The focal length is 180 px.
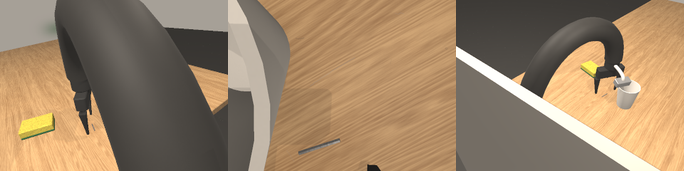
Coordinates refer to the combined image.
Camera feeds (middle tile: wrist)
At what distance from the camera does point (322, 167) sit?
0.519ft

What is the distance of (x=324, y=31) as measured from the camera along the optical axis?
0.414 feet

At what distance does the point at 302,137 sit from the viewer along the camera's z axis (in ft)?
0.48

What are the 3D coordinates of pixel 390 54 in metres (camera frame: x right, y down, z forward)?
(0.036, -0.024, 0.136)

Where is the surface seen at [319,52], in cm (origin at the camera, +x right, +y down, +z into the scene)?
(-1.7, -2.4, 13.0)

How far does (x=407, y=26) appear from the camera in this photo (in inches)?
5.19

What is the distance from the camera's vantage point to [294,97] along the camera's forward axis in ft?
0.45

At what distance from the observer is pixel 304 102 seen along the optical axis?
0.459 ft

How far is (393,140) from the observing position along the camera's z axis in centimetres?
15.8

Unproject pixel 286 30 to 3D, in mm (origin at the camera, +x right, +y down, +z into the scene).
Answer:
(-39, -39, 123)

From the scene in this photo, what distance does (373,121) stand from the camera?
0.494 ft

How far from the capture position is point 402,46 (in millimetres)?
136

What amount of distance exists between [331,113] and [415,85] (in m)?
0.07
